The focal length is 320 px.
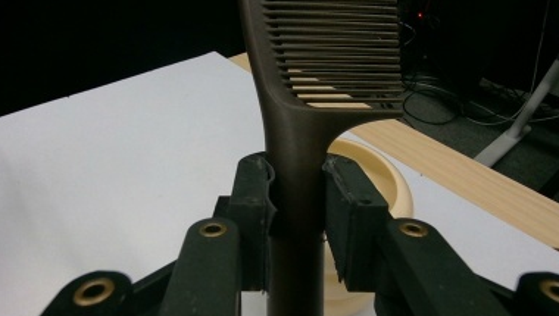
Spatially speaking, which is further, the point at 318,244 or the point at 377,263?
the point at 318,244

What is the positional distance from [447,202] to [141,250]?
0.289 m

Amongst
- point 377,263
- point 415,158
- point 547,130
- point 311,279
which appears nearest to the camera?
point 377,263

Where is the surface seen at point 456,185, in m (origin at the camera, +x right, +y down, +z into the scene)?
(0.198, 0.031, 0.363)

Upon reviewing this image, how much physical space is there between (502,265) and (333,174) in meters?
0.257

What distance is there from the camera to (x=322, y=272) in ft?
0.338

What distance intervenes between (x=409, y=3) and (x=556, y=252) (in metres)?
1.726

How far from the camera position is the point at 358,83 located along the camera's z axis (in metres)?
0.103

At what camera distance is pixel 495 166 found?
1.319 m

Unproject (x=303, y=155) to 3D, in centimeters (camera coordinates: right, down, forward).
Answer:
(0.7, -0.1, 9.6)

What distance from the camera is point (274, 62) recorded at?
0.100 m

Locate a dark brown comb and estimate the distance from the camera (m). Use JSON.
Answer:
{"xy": [303, 125], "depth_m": 0.096}

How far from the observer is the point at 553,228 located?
1.063ft

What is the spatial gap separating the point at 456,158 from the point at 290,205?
0.370 meters

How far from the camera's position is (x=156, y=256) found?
0.859 feet

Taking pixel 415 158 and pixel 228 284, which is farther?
pixel 415 158

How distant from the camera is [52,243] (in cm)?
26.6

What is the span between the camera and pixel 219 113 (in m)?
0.421
